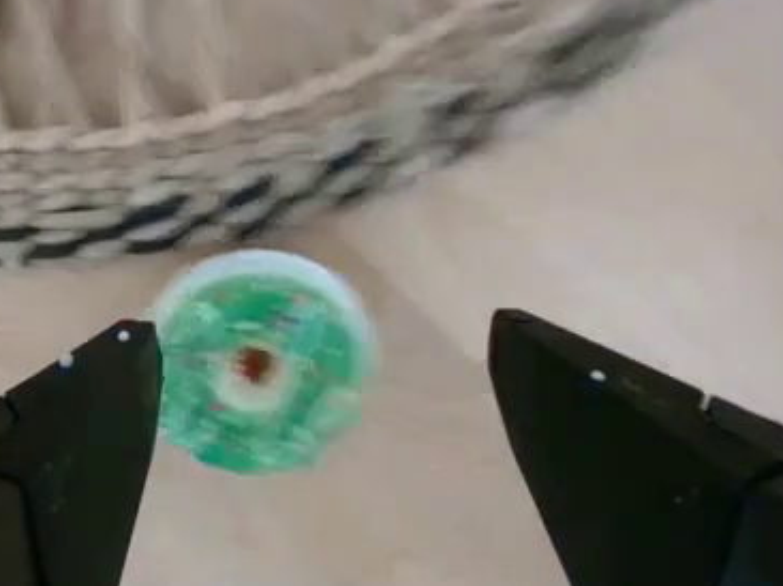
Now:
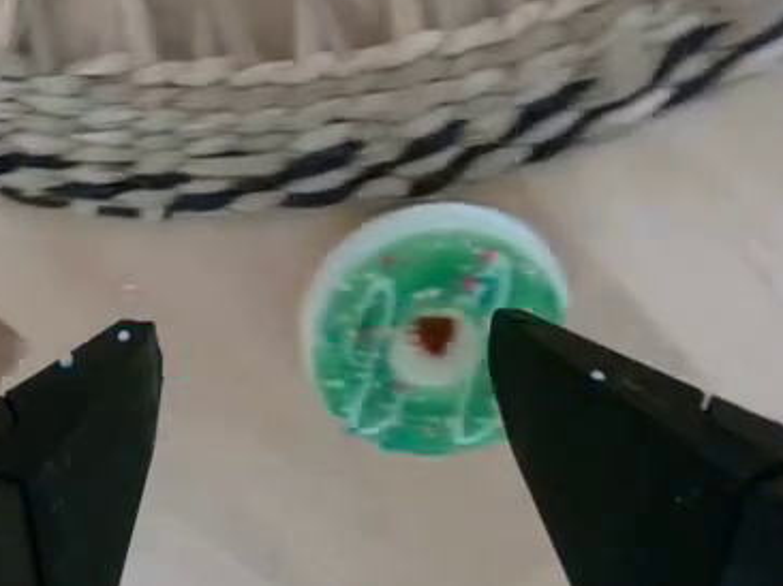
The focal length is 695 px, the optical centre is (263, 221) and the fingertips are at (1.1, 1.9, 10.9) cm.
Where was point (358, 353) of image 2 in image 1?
[183, 380]
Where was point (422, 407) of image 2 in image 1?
[243, 429]
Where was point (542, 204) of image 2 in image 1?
[352, 245]
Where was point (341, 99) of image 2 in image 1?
[165, 159]
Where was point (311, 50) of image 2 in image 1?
[136, 119]
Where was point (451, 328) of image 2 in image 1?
[267, 360]
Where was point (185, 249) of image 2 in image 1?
[40, 293]
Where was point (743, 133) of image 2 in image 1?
[517, 181]
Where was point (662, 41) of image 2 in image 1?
[438, 105]
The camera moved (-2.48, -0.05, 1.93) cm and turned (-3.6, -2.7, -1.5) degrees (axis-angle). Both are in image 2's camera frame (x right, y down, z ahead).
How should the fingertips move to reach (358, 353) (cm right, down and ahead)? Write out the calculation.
Same point in image 1: (183, 380)
Lens distortion: small
Without the rotation = (183, 380) rotated by (3.6, 2.7, 1.5) degrees = (213, 332)
Disparity in x = 213 - 358 = -145 px
Pixels from centre = 213 - 263 = -50 px
Depth = (focal length * move right - pixels from centre * move ahead) / disparity = (695 * (-2.48) - (-50) * 1.93) / (-145) = (-1723.6 - (-96.5)) / (-145) = -1627.1 / (-145) = 11.2 cm
Right of the camera = (x - centre x) * depth / focal length = (358 - 263) * 11.2 / 695 = 1.5 cm
Down from the camera = (y - centre y) * depth / focal length = (353 - 221) * 11.2 / 695 = 2.1 cm
From the fingertips = (right, down, depth) - fingertips = (1.5, 2.1, 11.2) - (1.1, 1.9, 10.9) = (0.4, 0.2, 0.3) cm
Would closing now pinch that exact spot? yes
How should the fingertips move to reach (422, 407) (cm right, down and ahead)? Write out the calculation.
Same point in image 1: (243, 429)
Lens distortion: small
Without the rotation = (243, 429) rotated by (3.6, 2.7, 1.5) degrees = (271, 382)
Disparity in x = 271 - 422 = -151 px
Pixels from centre = 271 - 263 = 8 px
Depth = (focal length * move right - pixels from centre * move ahead) / disparity = (695 * (-2.48) - 8 * 1.93) / (-151) = (-1723.6 - 15.44) / (-151) = -1739.04 / (-151) = 11.5 cm
Right of the camera = (x - centre x) * depth / focal length = (422 - 263) * 11.5 / 695 = 2.6 cm
Down from the camera = (y - centre y) * depth / focal length = (407 - 221) * 11.5 / 695 = 3.1 cm
From the fingertips = (right, down, depth) - fingertips = (2.6, 3.1, 11.5) - (1.1, 1.9, 10.9) = (1.5, 1.2, 0.6) cm
Would closing now pinch that exact spot? maybe
